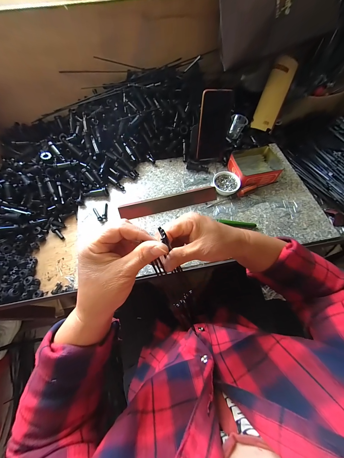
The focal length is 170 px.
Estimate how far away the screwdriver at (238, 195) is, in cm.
45.9
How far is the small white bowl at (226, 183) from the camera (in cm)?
47.8
